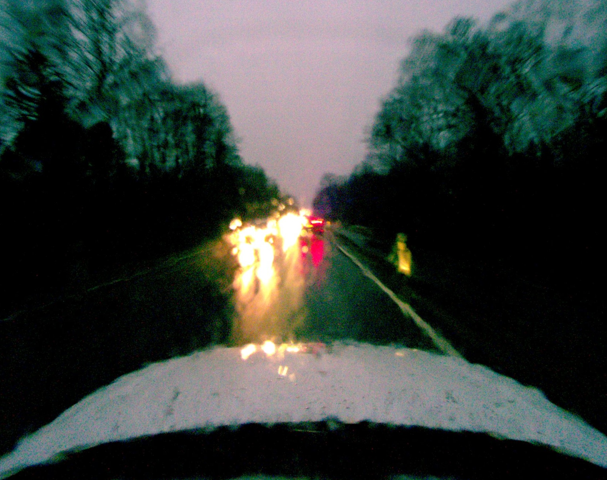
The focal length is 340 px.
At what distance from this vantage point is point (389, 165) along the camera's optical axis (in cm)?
3263

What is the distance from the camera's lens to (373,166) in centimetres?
3509

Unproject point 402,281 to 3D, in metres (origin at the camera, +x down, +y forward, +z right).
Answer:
(0.99, 8.34, 2.40)

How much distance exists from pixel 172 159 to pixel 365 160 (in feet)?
63.9

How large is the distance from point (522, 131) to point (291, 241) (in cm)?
2186

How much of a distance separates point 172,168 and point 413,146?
23.2m

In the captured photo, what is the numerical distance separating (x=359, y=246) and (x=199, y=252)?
832 cm

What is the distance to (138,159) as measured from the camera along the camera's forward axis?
114 ft

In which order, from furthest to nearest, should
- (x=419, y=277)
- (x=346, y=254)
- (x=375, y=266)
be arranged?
1. (x=346, y=254)
2. (x=375, y=266)
3. (x=419, y=277)

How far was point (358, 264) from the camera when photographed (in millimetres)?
10978

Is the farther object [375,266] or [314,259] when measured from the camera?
[314,259]

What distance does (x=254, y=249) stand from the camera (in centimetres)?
2300

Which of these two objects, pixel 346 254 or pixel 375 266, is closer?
pixel 375 266

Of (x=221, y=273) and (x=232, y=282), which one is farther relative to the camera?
(x=221, y=273)

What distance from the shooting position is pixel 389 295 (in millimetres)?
6807

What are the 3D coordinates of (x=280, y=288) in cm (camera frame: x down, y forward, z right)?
(100, 724, -48)

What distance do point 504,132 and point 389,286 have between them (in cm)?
1949

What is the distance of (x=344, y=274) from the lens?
359 inches

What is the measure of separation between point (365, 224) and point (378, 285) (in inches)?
2022

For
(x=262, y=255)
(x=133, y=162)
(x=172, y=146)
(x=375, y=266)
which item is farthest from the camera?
(x=172, y=146)

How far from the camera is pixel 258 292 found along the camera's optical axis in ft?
23.5

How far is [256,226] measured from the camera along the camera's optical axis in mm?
22957

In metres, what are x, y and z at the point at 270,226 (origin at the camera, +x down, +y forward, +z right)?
(-0.87, 23.16, -2.21)
